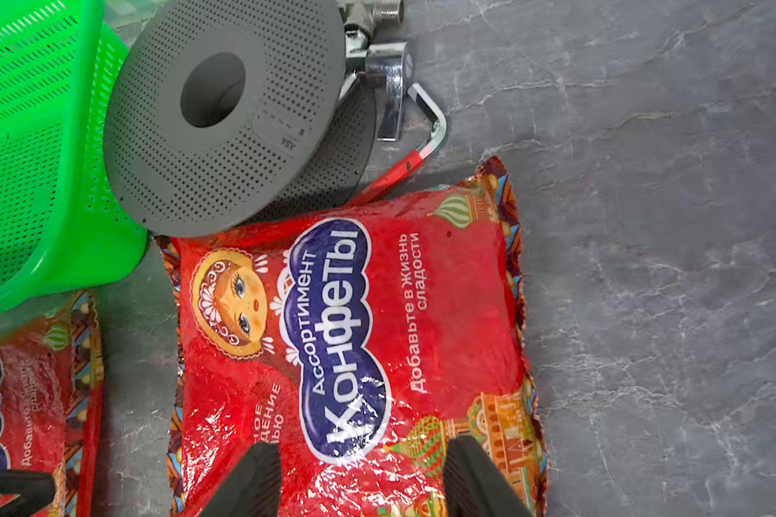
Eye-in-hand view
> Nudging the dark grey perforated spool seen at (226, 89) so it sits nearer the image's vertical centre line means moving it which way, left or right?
Right.
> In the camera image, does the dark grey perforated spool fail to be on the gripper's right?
Yes.
